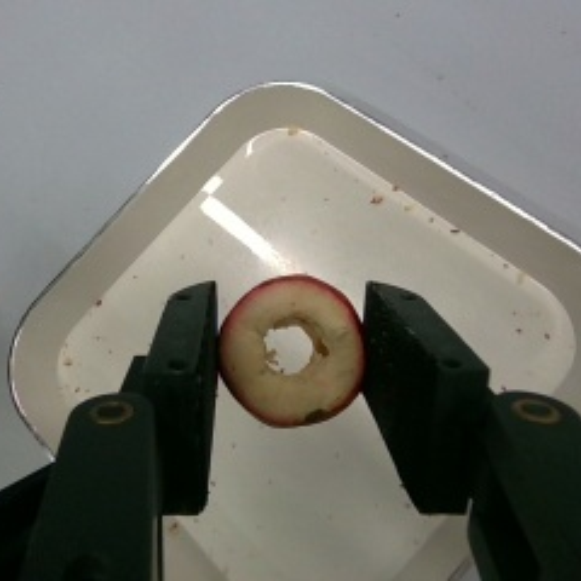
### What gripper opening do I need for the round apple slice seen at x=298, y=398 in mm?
22 millimeters

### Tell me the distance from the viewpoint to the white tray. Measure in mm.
190 millimeters

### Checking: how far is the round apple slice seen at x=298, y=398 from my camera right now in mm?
81 millimeters

